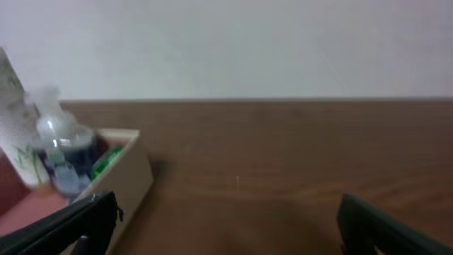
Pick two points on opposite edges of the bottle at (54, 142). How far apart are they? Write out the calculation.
True size ≈ 6.6 cm
Edges: (38, 152), (85, 127)
Size in pixels = √((85 - 38)² + (152 - 127)²) = 53 px
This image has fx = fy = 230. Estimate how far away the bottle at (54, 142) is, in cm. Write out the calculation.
Distance = focal length · true size / size in pixels = 230 · 6.6 / 53 = 28.6 cm
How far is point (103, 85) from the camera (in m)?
0.657
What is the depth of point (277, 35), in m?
0.522
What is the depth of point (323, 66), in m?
0.543
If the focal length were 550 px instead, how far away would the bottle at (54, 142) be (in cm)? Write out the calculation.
Distance = focal length · true size / size in pixels = 550 · 6.6 / 53 = 68.5 cm
